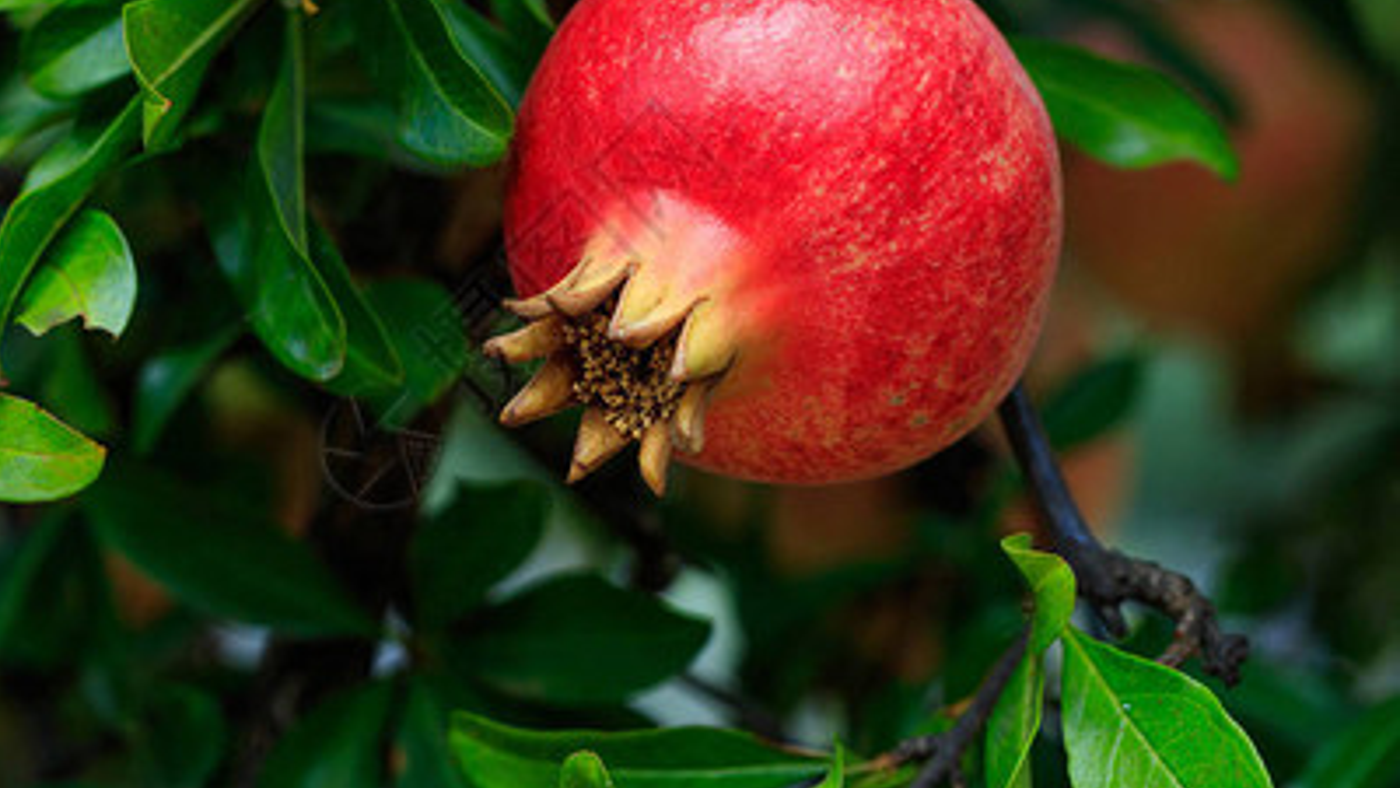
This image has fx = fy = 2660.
i need the depth for the narrow pointed leaf at 43,225
Tell me briefly.
Answer: Roughly 413 millimetres.
I want to know how far the tree branch at 1114,565 is from the camera. Tell me briefly.
Answer: I'd say 430 millimetres.
Depth to the green leaf at 281,236, please. Tell me briefly.
Answer: That's 426 millimetres.
How far apart are the tree branch at 1114,565 and the ripe pomegranate at 775,208 in real space, point to point? Tell me briefly.
Answer: About 90 millimetres.
Estimate how far from the lens the ripe pomegranate at 775,208 is. Tell me briefly.
Answer: It's 391 millimetres away.
What depth would a depth sensor at the camera report for the pomegranate calyx? Tell me briefly.
Answer: The depth is 398 millimetres.
